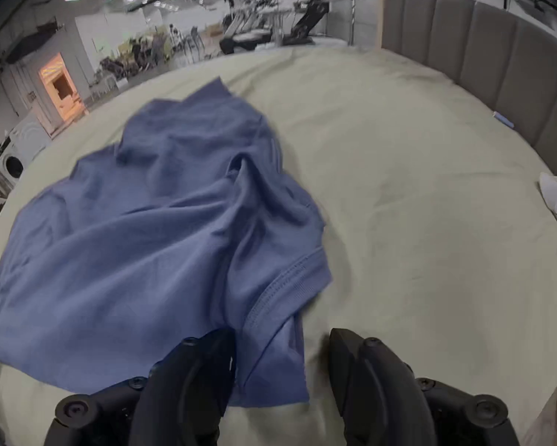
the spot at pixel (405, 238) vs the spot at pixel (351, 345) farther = The spot at pixel (405, 238)
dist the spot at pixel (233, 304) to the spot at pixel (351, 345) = 9.4 cm
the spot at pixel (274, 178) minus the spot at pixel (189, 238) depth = 3.0 cm
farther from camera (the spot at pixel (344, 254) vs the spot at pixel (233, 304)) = The spot at pixel (233, 304)
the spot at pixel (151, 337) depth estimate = 14.2 cm
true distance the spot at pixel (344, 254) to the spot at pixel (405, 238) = 4.8 cm
